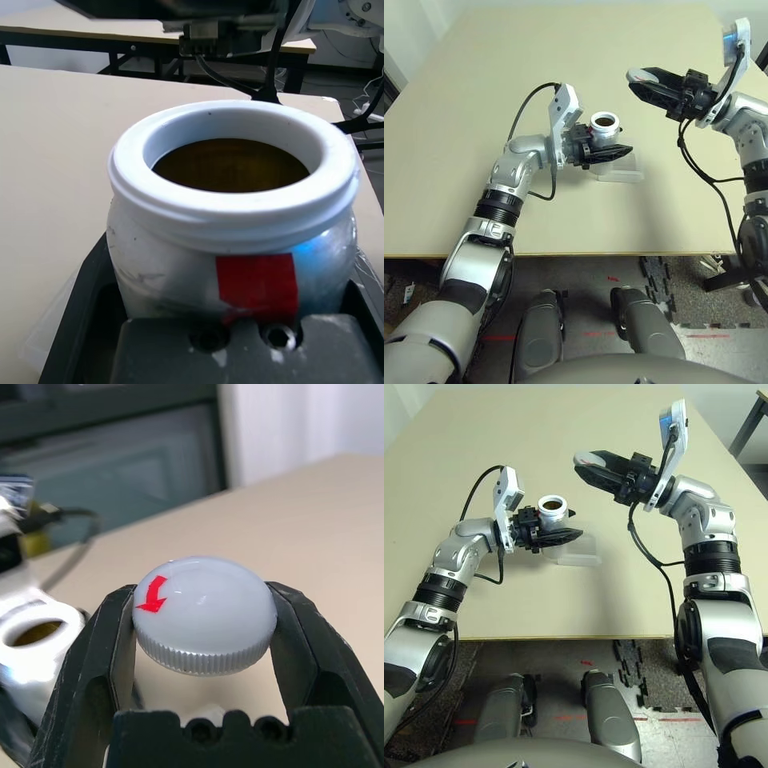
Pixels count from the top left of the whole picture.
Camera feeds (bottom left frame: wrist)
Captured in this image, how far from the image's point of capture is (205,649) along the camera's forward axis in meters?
0.099

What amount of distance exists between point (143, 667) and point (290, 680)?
314 millimetres

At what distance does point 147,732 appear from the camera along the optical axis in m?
0.058

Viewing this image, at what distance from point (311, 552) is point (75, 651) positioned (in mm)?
554

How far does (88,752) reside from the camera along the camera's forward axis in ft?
0.230

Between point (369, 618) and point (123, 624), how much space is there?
392 mm

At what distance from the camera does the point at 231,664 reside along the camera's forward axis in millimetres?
101

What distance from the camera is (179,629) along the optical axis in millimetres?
104

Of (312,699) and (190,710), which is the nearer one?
(312,699)

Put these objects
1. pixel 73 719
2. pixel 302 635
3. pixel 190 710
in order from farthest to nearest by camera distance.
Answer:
1. pixel 190 710
2. pixel 302 635
3. pixel 73 719

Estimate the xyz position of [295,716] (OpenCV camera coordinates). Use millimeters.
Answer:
(20, 27, 62)

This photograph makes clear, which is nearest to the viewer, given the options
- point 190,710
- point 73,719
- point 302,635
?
point 73,719

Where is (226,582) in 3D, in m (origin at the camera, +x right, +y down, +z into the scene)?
(0.013, 0.002, 0.120)

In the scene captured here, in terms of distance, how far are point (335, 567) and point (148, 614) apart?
482 millimetres

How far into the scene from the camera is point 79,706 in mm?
69

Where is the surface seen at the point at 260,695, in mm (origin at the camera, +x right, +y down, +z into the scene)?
(70, 123, 326)

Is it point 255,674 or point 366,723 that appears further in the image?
point 255,674

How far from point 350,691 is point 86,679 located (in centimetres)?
6.3

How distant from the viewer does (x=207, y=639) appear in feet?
0.335

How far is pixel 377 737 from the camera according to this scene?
2.56 inches

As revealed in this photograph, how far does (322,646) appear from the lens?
0.088 m

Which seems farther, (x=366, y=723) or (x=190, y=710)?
(x=190, y=710)

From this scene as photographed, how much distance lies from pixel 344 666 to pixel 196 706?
0.271 m
